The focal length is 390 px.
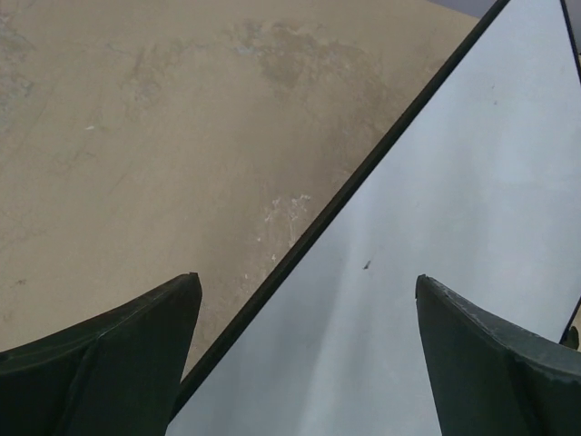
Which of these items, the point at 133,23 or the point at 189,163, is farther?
the point at 133,23

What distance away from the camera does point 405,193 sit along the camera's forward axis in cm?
20.9

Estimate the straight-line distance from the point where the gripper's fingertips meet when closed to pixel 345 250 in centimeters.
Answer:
5.0

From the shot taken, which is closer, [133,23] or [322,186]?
[322,186]

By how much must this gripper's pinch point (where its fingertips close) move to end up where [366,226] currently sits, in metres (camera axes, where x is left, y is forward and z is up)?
(-0.033, 0.049, 0.021)

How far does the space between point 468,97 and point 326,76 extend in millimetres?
228

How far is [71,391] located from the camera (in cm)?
7.8

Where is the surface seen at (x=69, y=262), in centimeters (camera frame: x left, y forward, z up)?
(18.4, 34.3, -3.8)

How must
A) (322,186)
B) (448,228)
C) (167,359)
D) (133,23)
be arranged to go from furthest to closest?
1. (133,23)
2. (322,186)
3. (448,228)
4. (167,359)

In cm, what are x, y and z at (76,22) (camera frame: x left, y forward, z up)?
(21.2, 40.8, 19.5)

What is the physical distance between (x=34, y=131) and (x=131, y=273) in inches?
6.27

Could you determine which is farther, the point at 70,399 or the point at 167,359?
the point at 167,359

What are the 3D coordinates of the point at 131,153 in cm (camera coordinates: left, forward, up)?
(14.7, 37.7, 5.9)

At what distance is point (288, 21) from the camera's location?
44.3 centimetres

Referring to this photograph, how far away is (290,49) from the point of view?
1.420 feet

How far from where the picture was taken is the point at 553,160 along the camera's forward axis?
297 millimetres

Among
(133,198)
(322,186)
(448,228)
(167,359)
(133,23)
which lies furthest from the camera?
(133,23)

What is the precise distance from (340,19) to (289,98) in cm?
12.9

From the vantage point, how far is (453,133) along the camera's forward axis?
0.737 feet

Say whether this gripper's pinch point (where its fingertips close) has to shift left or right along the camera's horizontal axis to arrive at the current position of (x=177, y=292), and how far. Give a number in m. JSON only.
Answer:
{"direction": "left", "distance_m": 0.042}

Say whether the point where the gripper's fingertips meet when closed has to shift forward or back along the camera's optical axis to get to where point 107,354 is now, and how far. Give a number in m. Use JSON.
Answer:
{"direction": "back", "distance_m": 0.058}

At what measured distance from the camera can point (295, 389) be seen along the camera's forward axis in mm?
182

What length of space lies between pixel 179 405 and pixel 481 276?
0.207 metres

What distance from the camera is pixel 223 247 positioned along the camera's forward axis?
1.188ft

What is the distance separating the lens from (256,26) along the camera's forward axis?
0.435 m

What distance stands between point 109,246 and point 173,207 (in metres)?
0.063

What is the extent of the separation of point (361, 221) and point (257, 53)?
30.1 cm
